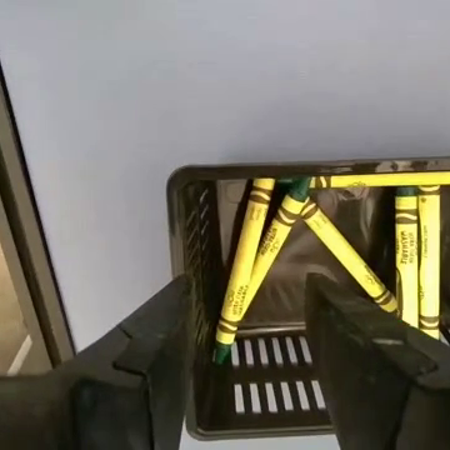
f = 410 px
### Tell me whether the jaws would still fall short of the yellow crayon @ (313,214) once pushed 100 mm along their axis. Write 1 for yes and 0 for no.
0

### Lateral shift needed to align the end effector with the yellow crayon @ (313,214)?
Right 30 mm.

